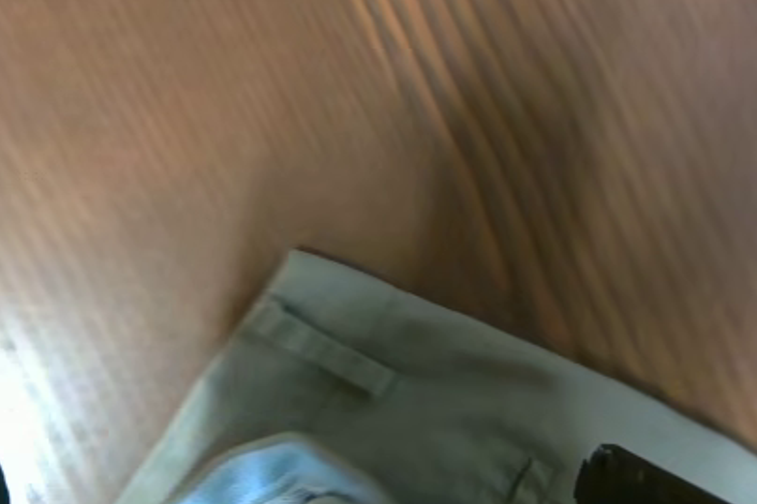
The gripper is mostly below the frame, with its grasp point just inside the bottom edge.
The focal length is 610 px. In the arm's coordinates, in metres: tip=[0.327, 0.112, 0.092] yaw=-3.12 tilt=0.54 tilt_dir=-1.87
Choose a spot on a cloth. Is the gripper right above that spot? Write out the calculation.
Cloth: pixel (452, 409)
Spot straight below the gripper: (229, 389)
Offset right in the picture ~ 0.076 m
Offset up in the picture ~ -0.008 m
Picture right, in the arm's axes = (cos(yaw), sin(yaw)) = (cos(-3.12), sin(-3.12)) = (-1.000, -0.022)
Picture up, in the arm's axes = (-sin(yaw), cos(yaw)) = (0.022, -1.000)
Move = offset right * picture right + offset up * picture up = 0.076 * (-1.000, -0.022) + (-0.008) * (0.022, -1.000) = (-0.076, 0.006) m
New position = tip + move = (0.327, 0.112) + (-0.076, 0.006) = (0.251, 0.118) m
Length of the move = sqrt((-0.076)**2 + 0.006**2) = 0.076 m
Lined up (within 0.02 m)? 0.076 >= 0.02, so no
